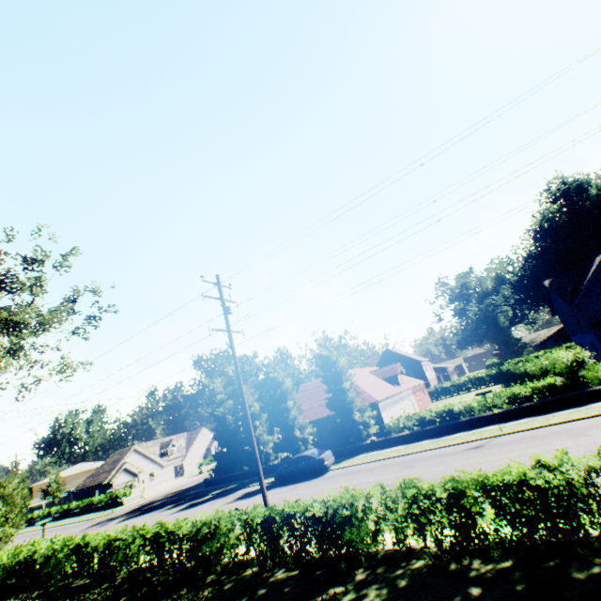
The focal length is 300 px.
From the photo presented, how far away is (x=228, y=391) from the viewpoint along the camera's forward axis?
3525 centimetres

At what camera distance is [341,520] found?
8.76 metres

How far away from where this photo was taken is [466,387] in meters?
48.8

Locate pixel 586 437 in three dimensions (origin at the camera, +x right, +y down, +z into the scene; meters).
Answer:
(12.43, 5.94, 13.06)

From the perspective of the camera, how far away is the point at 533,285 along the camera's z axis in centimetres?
5019

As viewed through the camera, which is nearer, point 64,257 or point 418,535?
point 418,535

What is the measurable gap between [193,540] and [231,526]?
2.37m

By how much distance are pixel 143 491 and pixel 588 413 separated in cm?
4956

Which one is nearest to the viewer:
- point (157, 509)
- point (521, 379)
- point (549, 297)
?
point (157, 509)

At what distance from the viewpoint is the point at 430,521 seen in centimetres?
773

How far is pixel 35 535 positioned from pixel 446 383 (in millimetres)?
61274

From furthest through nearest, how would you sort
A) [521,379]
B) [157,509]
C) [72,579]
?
1. [521,379]
2. [157,509]
3. [72,579]

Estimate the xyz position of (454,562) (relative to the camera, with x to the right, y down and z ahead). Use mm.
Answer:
(3818, 6527, 7473)

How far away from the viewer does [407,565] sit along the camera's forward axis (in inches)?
313

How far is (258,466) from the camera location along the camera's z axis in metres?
12.4

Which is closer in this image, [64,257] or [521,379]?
[64,257]

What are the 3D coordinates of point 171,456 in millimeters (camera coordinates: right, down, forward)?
(-24680, 29885, 57438)

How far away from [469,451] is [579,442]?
16.5 feet

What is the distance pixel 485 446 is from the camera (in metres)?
16.3

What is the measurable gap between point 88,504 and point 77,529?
15438mm

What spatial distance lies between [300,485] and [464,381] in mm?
39420

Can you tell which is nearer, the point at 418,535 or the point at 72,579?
the point at 418,535

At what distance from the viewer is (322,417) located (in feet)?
102
